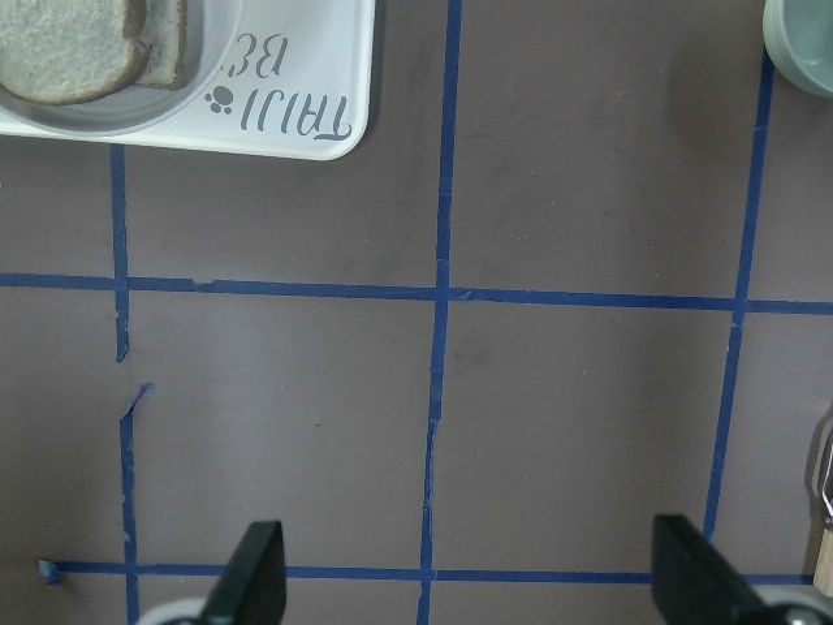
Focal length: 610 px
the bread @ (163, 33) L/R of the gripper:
Left
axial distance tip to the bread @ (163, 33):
0.238 m
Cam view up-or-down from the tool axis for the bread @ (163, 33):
Up
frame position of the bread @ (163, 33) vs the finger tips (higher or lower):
Higher
